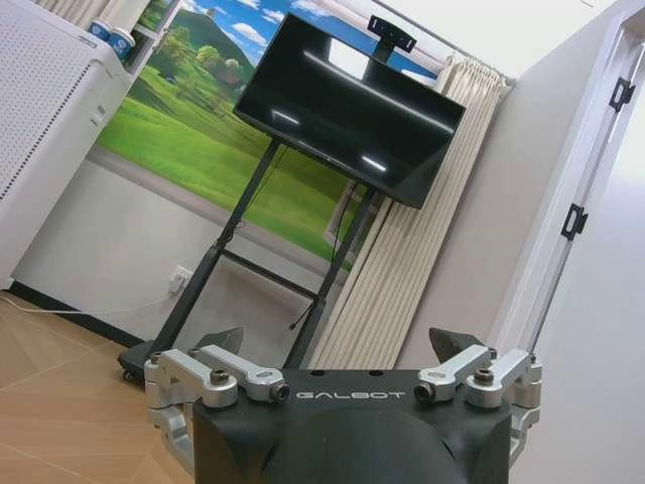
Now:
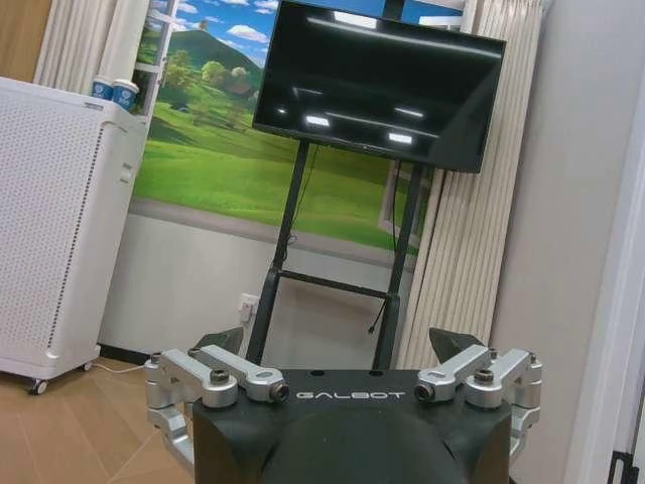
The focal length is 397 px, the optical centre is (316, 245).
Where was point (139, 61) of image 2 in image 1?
[140, 22]
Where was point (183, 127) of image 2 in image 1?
[165, 96]
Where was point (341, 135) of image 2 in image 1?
[311, 143]
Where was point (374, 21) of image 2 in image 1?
[364, 58]
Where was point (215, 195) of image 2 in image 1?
[177, 166]
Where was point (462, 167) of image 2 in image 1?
[409, 200]
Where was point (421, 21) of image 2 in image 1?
[403, 72]
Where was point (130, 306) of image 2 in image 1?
[58, 249]
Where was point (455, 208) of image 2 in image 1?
[393, 235]
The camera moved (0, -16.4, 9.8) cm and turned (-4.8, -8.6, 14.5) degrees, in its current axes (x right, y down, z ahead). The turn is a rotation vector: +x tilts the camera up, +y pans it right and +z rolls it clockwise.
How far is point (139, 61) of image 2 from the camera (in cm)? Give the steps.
In image 1: (140, 22)
Lens distortion: small
Without the rotation = (140, 22) rotated by (4.8, 8.6, -14.5) degrees = (148, 37)
Disparity in y = 37 - 61 = -24 px
Pixels from centre = 37 - 245 = -208 px
Depth = (focal length * move down - pixels from centre * move ahead) / disparity = (397 * (-16.4) - (-208) * 9.8) / (-24) = (-6510.8 - (-2038.4)) / (-24) = -4472.4 / (-24) = 186.3 cm
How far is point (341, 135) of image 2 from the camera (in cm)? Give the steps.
In image 1: (311, 143)
Lens distortion: small
Without the rotation = (311, 143) rotated by (4.8, 8.6, -14.5) degrees = (340, 103)
Disparity in y = 103 - 135 = -32 px
Pixels from centre = 103 - 245 = -142 px
Depth = (focal length * move down - pixels from centre * move ahead) / disparity = (397 * (-16.4) - (-142) * 9.8) / (-32) = (-6510.8 - (-1391.6)) / (-32) = -5119.2 / (-32) = 160.0 cm
